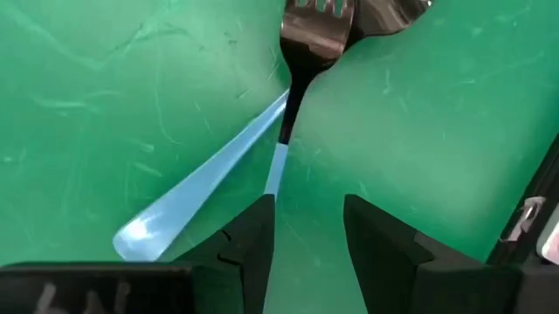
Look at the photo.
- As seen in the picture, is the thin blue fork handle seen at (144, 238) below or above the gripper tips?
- below
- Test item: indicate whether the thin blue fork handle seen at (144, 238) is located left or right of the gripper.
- left
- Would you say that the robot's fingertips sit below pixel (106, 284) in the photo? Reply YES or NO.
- NO
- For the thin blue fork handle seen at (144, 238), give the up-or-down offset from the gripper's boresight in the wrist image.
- down 2 centimetres
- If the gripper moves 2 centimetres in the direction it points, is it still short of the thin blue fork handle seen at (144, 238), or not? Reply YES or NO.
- NO
